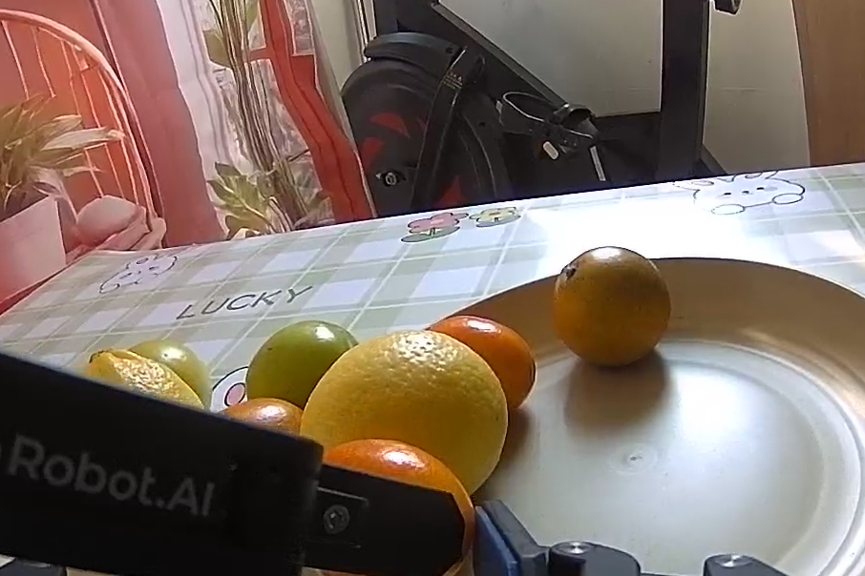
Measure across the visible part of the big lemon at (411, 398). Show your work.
True span: about 5.4 cm
Endpoints: (325, 373), (506, 427)
Span in the image = sqrt((506 - 325)^2 + (427 - 373)^2) = 189 px
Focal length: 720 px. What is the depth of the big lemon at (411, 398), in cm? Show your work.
Distance = focal length * true span / span in the image = 720 * 5.4 / 189 = 20.6 cm
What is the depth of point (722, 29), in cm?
104.9
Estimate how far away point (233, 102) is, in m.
1.01
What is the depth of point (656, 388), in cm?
23.2
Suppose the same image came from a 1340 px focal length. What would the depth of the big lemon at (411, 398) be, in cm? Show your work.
Distance = focal length * true span / span in the image = 1340 * 5.4 / 189 = 38.3 cm
